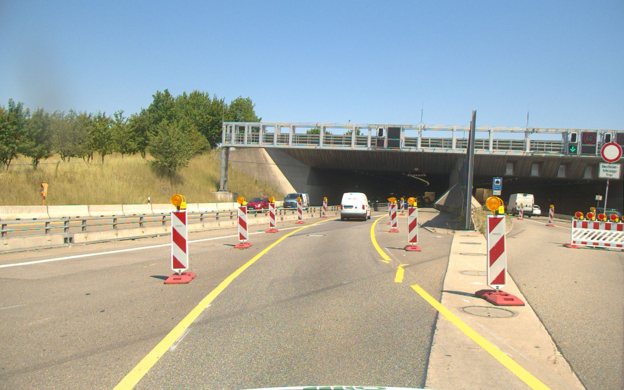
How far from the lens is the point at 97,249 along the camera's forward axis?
1536 centimetres

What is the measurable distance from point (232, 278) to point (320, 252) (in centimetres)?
516

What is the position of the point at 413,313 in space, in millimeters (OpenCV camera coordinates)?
(1286, 1546, 7009)

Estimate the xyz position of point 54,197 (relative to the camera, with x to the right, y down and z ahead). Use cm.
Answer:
(-1927, 39, 3854)

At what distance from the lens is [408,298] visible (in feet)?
26.7

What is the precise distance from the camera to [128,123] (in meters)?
67.5

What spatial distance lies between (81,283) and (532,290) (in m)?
7.87

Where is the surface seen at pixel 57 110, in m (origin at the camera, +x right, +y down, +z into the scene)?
(-20.77, -6.15, 41.95)

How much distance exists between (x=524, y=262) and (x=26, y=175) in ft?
120

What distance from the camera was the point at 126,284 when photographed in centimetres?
918

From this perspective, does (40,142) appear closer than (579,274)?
No

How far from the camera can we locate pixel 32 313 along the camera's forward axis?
266 inches

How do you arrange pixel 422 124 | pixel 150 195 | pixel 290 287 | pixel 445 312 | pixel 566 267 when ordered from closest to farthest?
pixel 445 312 < pixel 290 287 < pixel 566 267 < pixel 150 195 < pixel 422 124

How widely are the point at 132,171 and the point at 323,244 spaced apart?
39.4 meters

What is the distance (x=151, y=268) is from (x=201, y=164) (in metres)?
57.8

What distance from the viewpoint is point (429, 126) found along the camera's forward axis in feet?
184

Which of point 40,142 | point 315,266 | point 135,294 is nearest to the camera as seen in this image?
point 135,294

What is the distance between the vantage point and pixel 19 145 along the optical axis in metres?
41.9

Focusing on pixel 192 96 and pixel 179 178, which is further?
pixel 192 96

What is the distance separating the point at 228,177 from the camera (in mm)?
69562

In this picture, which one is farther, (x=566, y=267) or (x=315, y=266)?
(x=566, y=267)

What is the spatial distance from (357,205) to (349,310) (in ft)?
89.5

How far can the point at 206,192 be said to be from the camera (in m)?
58.5
